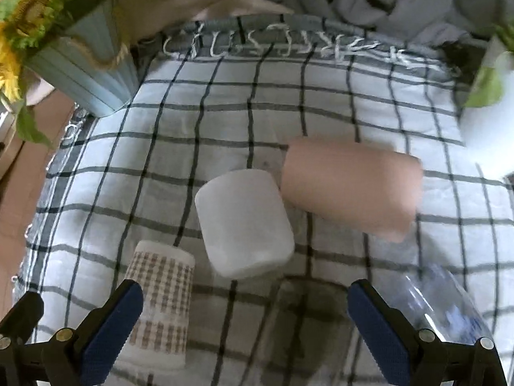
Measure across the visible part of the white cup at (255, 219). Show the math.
True size ≈ 6.1 cm
Edge pixels: (203, 237), (285, 210)
Apparent size = √((285 - 203)² + (237 - 210)²) = 86 px
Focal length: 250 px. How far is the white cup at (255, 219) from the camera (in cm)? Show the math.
Depth = focal length · true size / apparent size = 250 · 6.1 / 86 = 17.7 cm
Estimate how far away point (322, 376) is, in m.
0.169
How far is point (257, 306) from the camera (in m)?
0.199
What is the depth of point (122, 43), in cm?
23.6
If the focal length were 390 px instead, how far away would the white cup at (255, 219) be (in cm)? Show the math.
Depth = focal length · true size / apparent size = 390 · 6.1 / 86 = 27.7 cm
